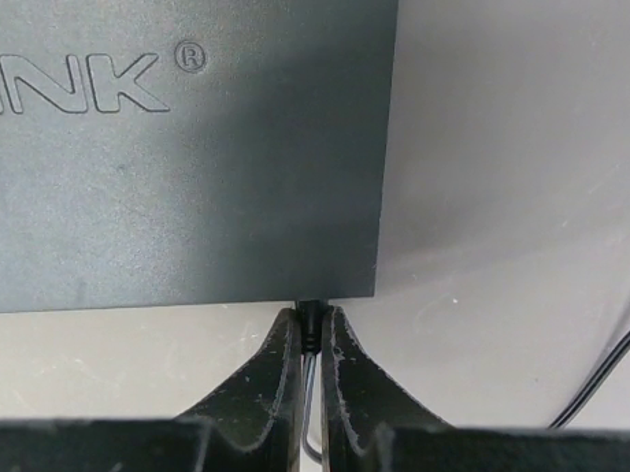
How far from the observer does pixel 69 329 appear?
151 mm

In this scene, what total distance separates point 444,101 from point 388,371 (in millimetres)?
88

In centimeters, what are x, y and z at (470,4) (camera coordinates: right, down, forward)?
(3.3, -4.9, 11.3)

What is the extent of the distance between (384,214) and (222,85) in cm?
5.9

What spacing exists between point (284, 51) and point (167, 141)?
2.7 cm

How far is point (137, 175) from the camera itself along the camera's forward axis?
102 millimetres

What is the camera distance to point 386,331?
0.161 metres

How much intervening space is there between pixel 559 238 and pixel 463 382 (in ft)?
0.193

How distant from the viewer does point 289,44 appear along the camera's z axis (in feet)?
0.306

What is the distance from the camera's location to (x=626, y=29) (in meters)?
0.118

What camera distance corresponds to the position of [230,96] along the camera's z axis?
0.097 m

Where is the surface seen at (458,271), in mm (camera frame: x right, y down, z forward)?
(41, 10, 151)

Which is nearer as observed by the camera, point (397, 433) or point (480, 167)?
point (397, 433)

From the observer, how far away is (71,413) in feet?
0.557

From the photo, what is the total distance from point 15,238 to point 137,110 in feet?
0.120

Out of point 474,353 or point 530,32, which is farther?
point 474,353

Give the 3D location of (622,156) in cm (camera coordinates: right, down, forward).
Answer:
(7.9, -2.0, 13.6)

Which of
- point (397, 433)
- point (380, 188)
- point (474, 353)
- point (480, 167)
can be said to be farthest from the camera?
point (474, 353)

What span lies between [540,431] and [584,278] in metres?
0.140

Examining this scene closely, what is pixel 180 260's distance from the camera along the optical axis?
0.111 meters

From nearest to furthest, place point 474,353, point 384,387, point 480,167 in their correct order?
point 384,387 → point 480,167 → point 474,353

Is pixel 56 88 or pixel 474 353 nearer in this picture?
pixel 56 88

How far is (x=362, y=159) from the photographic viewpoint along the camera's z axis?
0.346ft
